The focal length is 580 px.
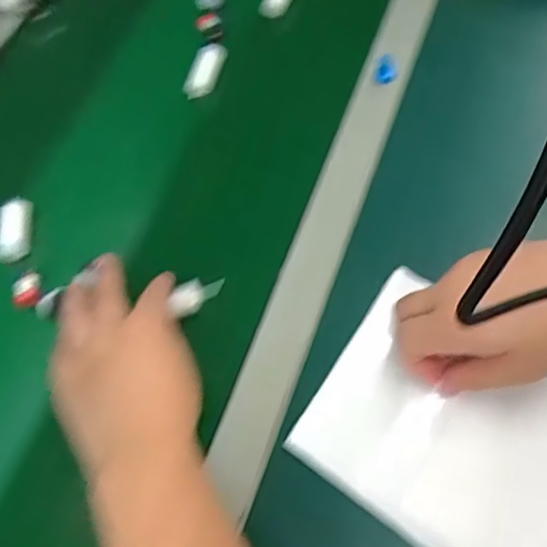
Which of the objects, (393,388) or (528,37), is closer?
(393,388)

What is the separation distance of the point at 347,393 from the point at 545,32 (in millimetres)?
390

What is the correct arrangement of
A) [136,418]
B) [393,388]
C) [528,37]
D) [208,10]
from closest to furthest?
1. [136,418]
2. [393,388]
3. [528,37]
4. [208,10]

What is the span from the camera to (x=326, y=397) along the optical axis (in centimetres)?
41.2

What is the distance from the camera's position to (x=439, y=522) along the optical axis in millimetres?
362

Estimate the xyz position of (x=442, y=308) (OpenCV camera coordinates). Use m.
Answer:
(0.107, 0.022, 0.361)

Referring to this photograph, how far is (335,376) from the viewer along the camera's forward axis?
41.7cm

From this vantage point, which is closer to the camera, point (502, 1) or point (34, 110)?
point (502, 1)

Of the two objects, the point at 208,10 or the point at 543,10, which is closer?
the point at 543,10

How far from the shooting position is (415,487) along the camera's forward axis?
372mm

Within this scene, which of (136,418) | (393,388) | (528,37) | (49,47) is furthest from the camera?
(49,47)

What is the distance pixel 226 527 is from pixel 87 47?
2.251 feet

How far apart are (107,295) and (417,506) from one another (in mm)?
256

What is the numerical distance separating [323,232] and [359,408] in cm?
20.7

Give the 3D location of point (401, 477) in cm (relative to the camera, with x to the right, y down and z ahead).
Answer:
(8.3, 13.1, 37.6)

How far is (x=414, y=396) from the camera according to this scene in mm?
393

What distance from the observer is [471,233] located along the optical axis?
0.527m

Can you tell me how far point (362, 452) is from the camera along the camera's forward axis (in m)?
0.386

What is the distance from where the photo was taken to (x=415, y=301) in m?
0.385

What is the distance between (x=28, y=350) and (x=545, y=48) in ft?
1.901

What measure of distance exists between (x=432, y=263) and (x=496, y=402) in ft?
0.585

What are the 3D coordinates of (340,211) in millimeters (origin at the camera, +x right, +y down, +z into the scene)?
(66, -61, 564)

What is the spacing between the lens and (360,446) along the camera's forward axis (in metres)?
0.388
